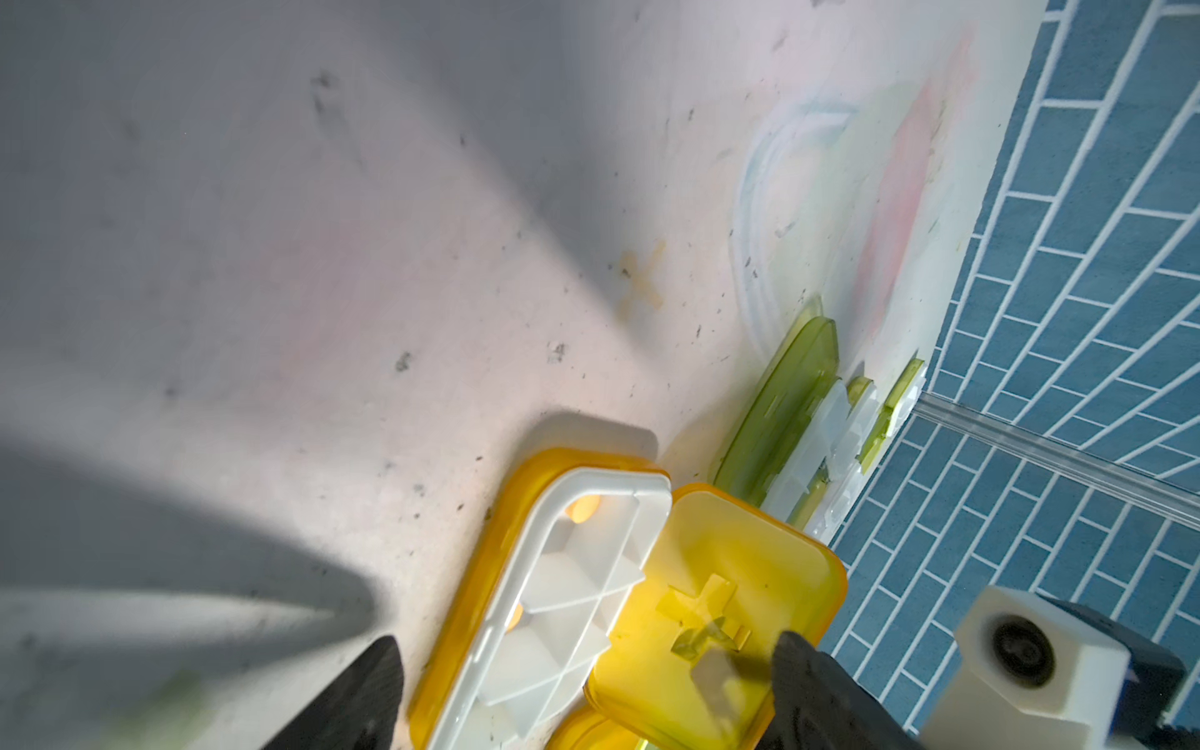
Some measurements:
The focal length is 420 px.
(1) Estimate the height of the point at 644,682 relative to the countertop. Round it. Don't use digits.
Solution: Three centimetres.
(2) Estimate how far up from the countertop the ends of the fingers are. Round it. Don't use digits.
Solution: Three centimetres.
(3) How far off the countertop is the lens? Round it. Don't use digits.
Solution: Seven centimetres.
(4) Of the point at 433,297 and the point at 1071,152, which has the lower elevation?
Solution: The point at 433,297.
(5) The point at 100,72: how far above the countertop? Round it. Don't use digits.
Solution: Zero centimetres.
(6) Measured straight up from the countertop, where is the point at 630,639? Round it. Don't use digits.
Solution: Two centimetres.
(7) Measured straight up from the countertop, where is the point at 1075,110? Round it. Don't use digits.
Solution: Three centimetres.
